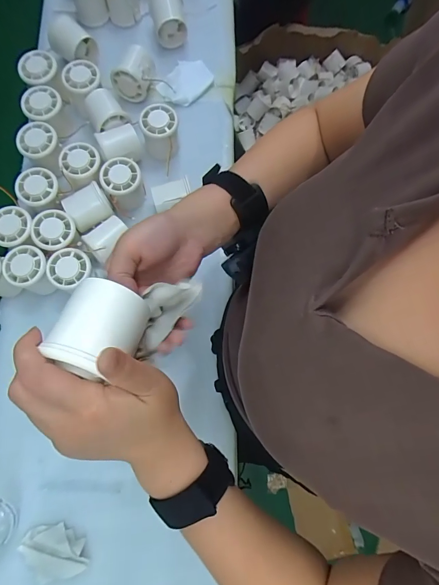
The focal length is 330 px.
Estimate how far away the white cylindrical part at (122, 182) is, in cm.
48.1
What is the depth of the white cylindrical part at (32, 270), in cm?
45.1
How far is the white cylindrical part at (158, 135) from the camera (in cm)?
49.5
